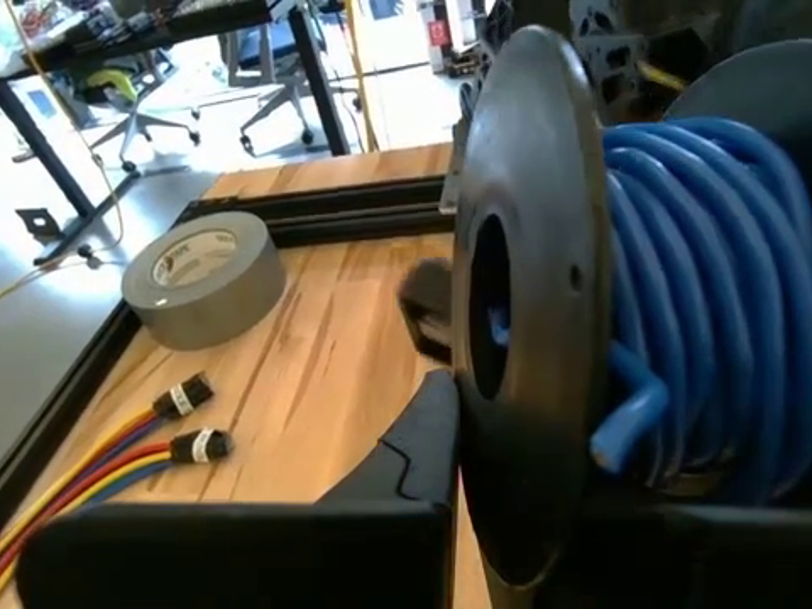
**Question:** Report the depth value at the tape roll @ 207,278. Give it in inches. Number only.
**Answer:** 18.1

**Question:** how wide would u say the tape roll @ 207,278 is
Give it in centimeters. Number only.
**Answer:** 12.5

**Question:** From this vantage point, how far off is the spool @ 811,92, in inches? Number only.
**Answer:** 3.4

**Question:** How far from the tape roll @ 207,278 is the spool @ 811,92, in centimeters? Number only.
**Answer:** 43.6

